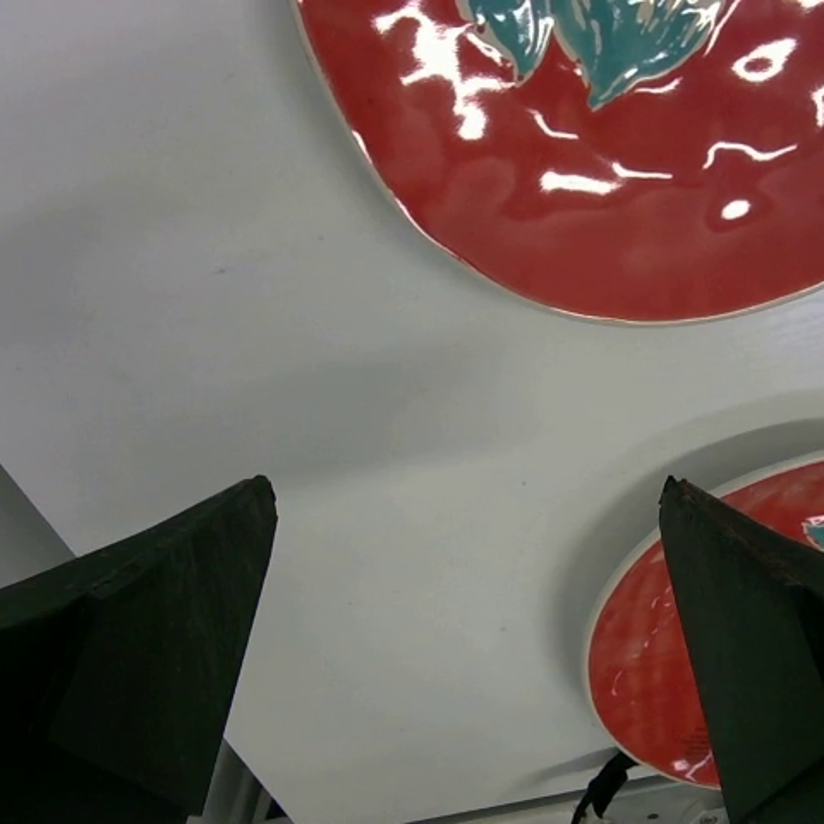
How long is a straight line from the fingertips to the red plate at x=732, y=184?
(A) 7.0 cm
(B) 13.7 cm

(B) 13.7 cm

